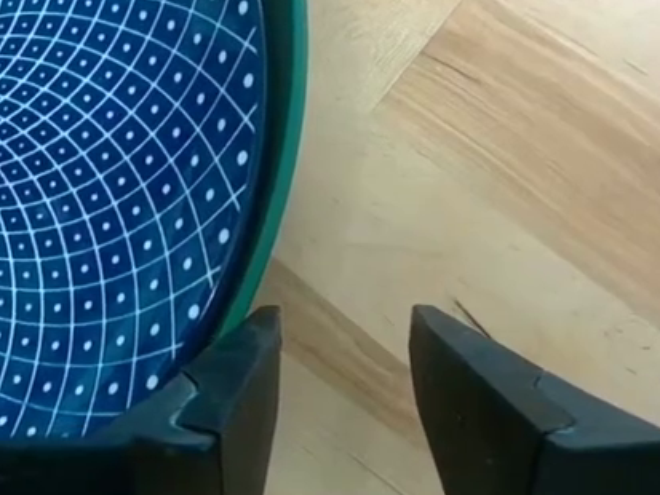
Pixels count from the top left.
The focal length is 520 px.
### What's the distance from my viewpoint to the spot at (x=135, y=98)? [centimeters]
13.3 centimeters

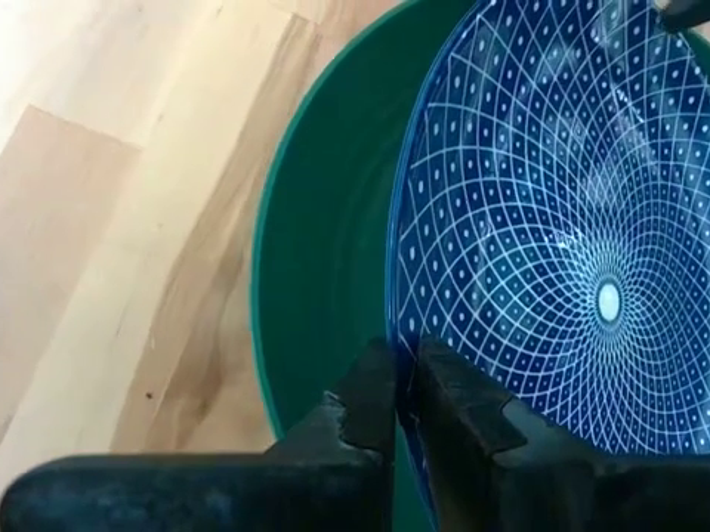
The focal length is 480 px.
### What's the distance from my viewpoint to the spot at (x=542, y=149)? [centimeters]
15.8 centimeters

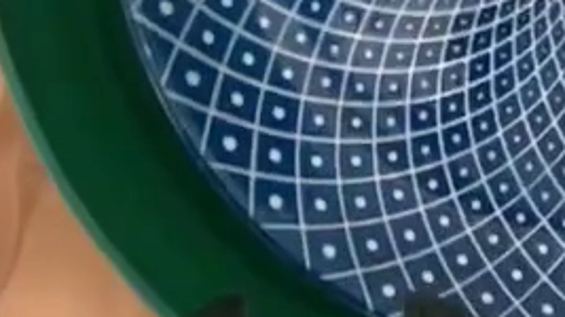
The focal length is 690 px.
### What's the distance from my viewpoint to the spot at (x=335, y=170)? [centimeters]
16.7 centimeters

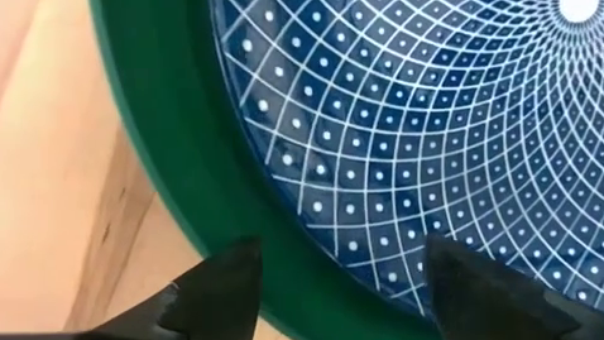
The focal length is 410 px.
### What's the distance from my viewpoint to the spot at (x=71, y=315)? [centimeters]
13.9 centimeters

